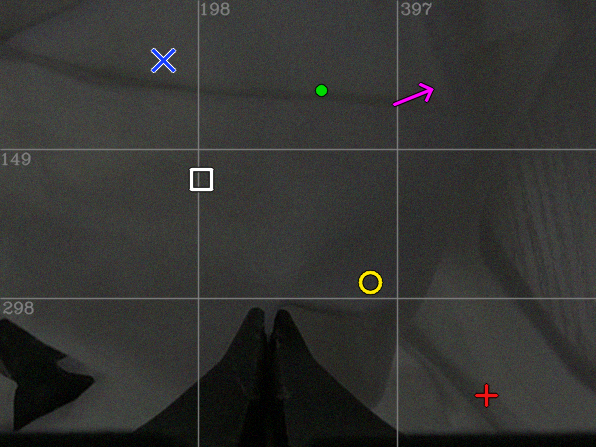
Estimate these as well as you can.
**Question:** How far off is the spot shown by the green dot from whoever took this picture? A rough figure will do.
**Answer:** around 7 inches

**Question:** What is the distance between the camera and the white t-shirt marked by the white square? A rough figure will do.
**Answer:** around 8 inches

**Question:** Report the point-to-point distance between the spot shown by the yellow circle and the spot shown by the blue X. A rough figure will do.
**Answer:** around 4 inches

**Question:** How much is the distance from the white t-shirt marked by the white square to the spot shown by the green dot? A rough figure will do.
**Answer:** around 2 inches

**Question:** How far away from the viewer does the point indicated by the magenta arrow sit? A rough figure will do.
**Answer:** around 7 inches

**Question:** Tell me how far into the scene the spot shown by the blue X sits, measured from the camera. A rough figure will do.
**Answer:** around 7 inches

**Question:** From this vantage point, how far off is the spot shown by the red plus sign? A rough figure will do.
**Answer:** around 8 inches

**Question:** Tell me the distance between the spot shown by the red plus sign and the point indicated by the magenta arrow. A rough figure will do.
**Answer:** around 4 inches

